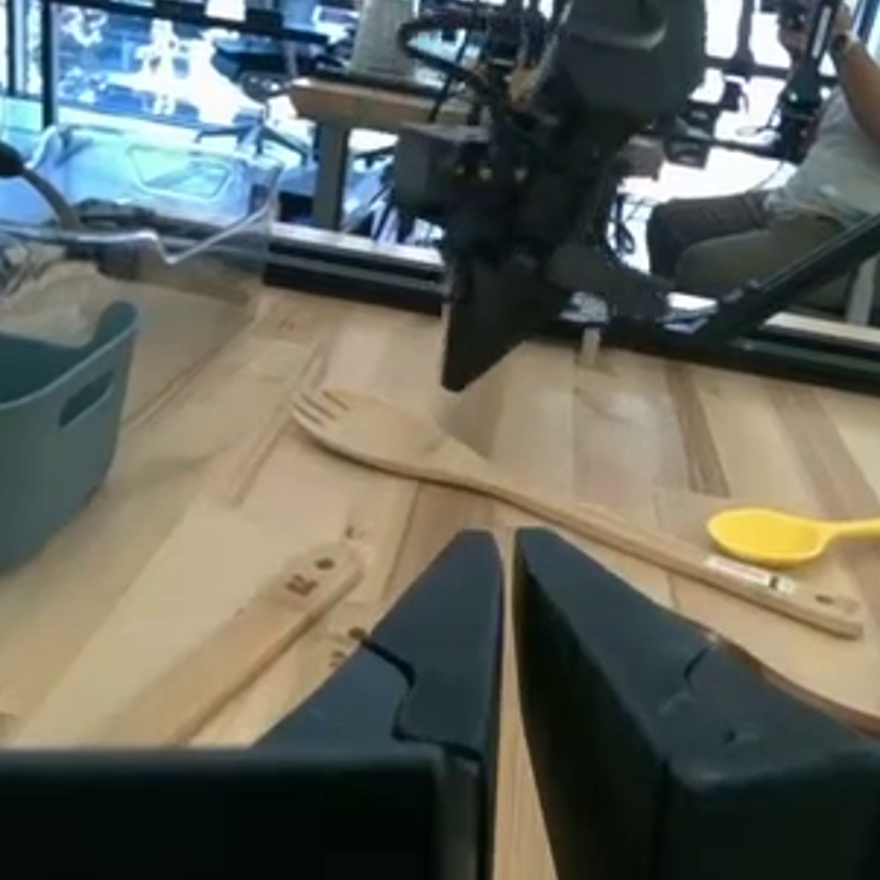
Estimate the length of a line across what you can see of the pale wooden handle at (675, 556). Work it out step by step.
True size ~ 18.6 cm
Opposite edges: (487, 489), (864, 624)
Apparent size = sqrt((864 - 487)**2 + (624 - 489)**2) = 400 px
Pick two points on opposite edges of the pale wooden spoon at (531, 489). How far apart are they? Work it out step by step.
True size ~ 31.7 cm
Opposite edges: (293, 403), (862, 609)
Apparent size = sqrt((862 - 293)**2 + (609 - 403)**2) = 605 px
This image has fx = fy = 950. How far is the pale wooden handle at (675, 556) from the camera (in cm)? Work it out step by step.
Depth = focal length * true size / apparent size = 950 * 18.6 / 400 = 44.2 cm
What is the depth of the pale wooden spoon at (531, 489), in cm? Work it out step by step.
Depth = focal length * true size / apparent size = 950 * 31.7 / 605 = 49.8 cm
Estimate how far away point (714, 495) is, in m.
0.524
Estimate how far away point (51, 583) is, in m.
0.373
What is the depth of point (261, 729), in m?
0.315
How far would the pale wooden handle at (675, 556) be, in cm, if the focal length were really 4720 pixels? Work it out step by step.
Depth = focal length * true size / apparent size = 4720 * 18.6 / 400 = 219.5 cm
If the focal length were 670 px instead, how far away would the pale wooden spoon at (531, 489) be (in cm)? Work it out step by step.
Depth = focal length * true size / apparent size = 670 * 31.7 / 605 = 35.1 cm
